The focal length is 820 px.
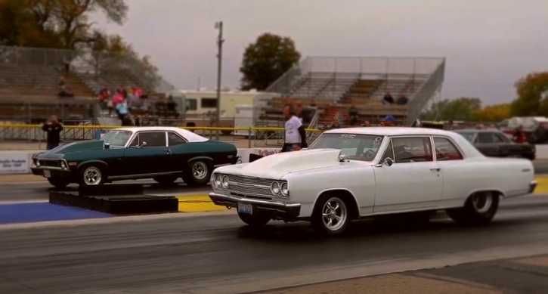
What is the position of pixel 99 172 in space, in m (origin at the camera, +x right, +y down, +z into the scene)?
(-3.78, 0.56, 17.67)

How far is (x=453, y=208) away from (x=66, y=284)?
627cm

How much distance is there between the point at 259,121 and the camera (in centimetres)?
2656

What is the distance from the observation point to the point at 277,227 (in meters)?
11.8

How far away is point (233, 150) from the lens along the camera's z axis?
19.8 m

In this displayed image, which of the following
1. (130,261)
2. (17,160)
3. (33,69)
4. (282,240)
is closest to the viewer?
(130,261)

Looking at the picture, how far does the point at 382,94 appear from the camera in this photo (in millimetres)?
47406

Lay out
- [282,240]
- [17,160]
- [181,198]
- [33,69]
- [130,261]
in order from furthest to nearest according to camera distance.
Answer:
[33,69] → [17,160] → [181,198] → [282,240] → [130,261]

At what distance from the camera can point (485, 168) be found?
12.2 metres

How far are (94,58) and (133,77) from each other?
2.57 metres

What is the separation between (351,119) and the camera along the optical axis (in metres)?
29.2

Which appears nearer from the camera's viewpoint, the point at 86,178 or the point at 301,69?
the point at 86,178

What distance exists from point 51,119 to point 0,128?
6.05ft

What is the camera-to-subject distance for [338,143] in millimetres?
11836

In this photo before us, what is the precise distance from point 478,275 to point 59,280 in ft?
14.1

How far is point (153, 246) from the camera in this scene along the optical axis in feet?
32.9

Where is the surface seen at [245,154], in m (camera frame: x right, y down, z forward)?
(-0.85, 0.22, 24.23)

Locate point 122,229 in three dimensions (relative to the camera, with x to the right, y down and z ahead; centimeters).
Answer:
(-210, 115, 1137)

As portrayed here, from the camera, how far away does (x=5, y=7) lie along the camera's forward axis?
6300 centimetres

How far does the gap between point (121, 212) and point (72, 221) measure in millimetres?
1022

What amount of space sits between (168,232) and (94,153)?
22.9 ft

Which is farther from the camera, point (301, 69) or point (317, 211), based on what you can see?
point (301, 69)
